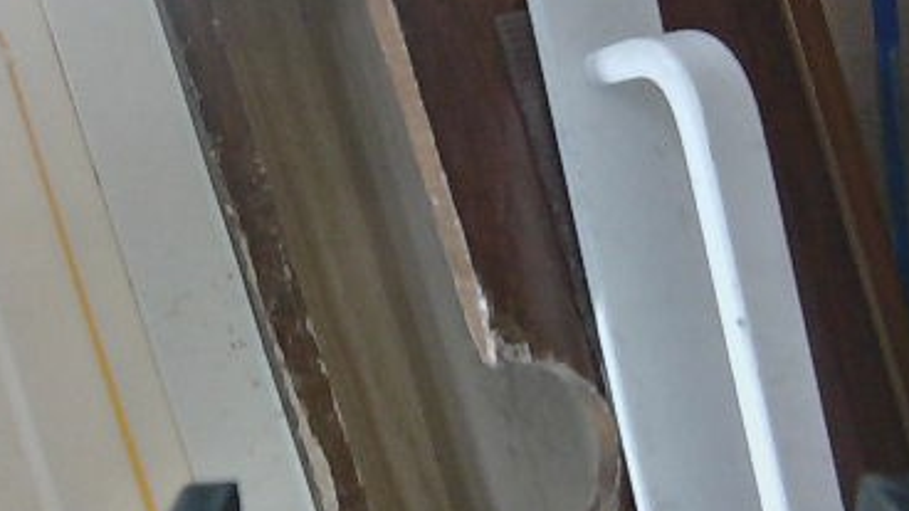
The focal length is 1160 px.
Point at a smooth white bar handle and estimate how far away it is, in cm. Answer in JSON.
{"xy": [673, 181], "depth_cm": 22.4}
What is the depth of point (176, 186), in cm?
29.9
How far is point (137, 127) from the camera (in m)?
0.297
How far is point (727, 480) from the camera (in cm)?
22.8
